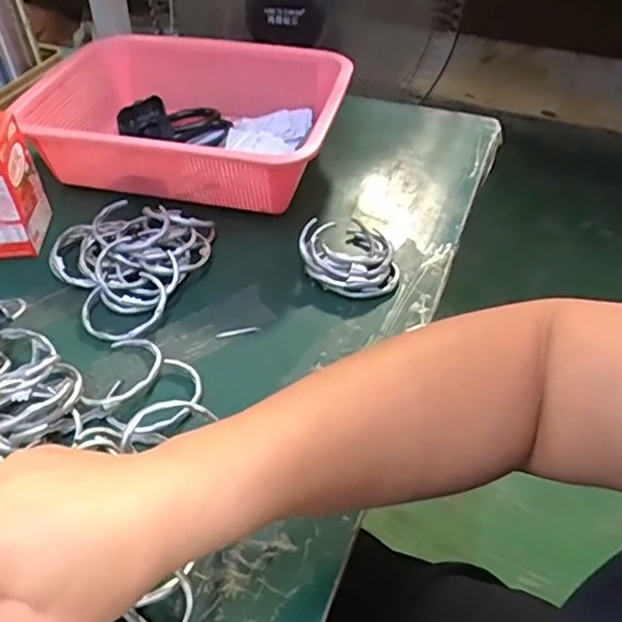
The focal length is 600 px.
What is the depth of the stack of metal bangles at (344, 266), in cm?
50.2
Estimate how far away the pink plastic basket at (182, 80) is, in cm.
62.0
